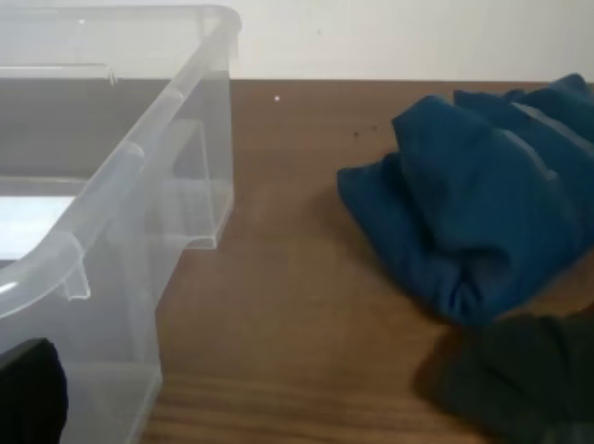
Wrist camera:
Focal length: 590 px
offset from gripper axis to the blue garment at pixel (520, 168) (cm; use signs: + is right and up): (+9.2, -6.2)
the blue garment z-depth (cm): 30.6
